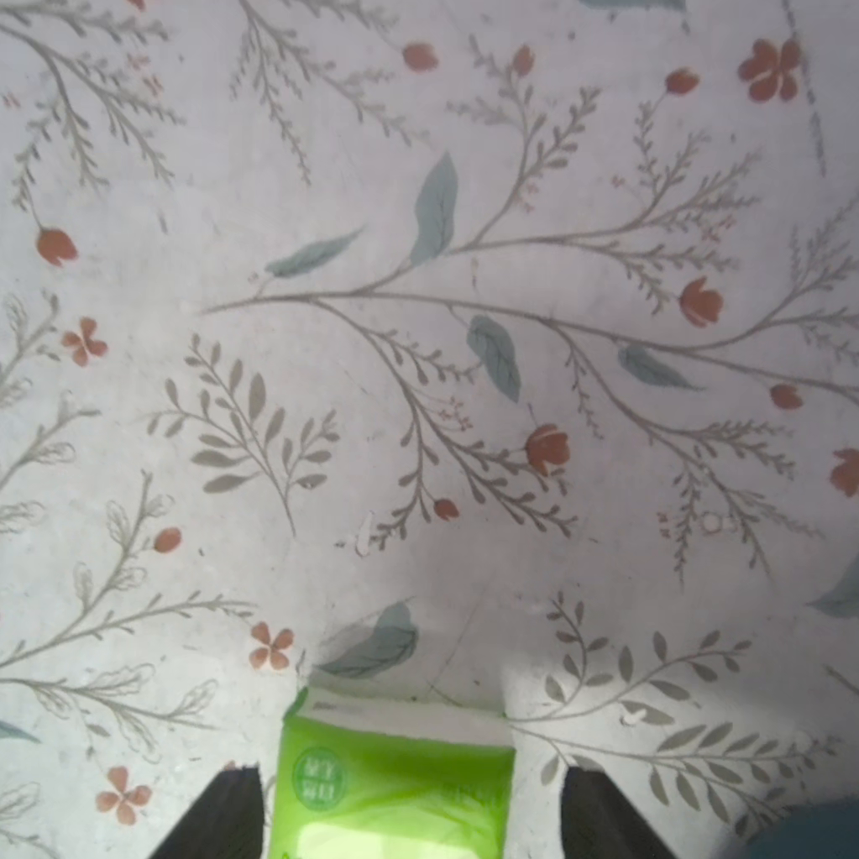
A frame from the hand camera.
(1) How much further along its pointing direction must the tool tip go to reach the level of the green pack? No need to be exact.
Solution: Looks like 0.02 metres.
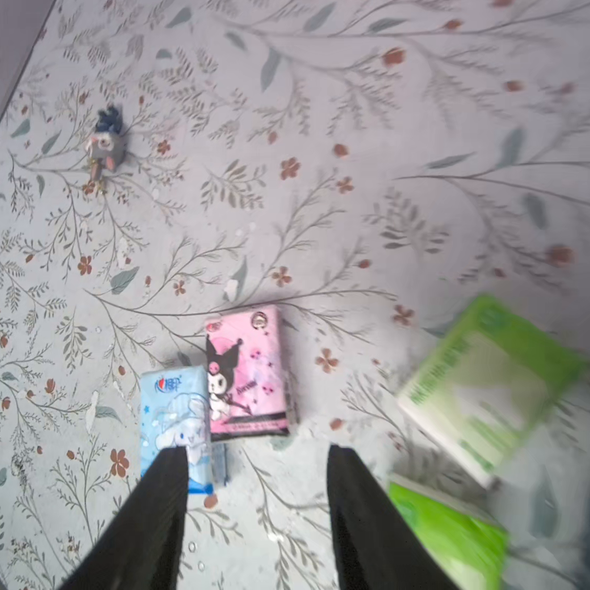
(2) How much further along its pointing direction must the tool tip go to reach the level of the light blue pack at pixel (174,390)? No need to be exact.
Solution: Looks like 0.12 metres.
